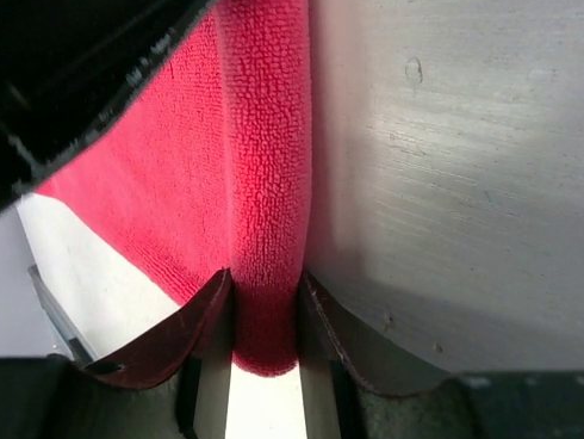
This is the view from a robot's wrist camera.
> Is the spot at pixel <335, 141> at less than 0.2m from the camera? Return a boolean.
true
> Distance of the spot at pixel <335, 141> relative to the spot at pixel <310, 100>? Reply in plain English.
The direct distance between the spot at pixel <310, 100> and the spot at pixel <335, 141> works out to 0.012m.
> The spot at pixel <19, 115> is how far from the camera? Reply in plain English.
Along the camera's viewing axis, the spot at pixel <19, 115> is 0.067m out.
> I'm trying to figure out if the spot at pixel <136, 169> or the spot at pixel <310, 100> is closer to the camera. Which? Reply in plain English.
In the comparison between the spot at pixel <136, 169> and the spot at pixel <310, 100>, the closer to the camera is the spot at pixel <310, 100>.
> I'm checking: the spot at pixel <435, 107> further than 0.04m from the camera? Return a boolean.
true
